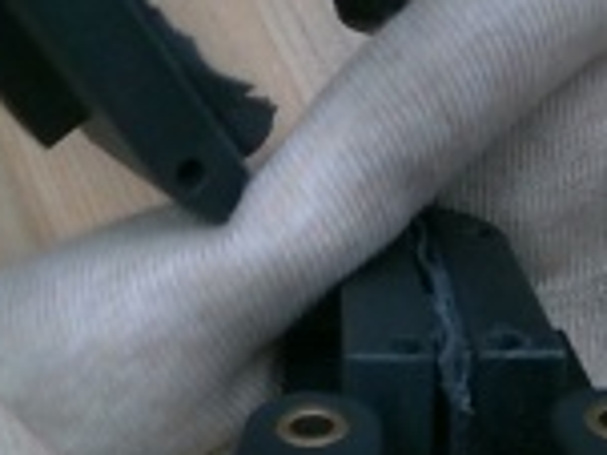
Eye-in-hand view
I'd like the distance from the camera to the point at <22, 428>. (Unit: m)
The point at <22, 428> lies at roughly 0.118 m from the camera.

In this picture, how far from the camera is the point at <399, 299> (m)?
Looking through the camera, the point at <399, 299> is about 0.070 m away.

The point at <347, 175> is how far from the camera (m)?
The estimated depth of the point at <347, 175> from the camera is 0.073 m.

whether the point at <508, 432> is farther from the viewer than the point at <536, 179>
Reply YES or NO.
NO.

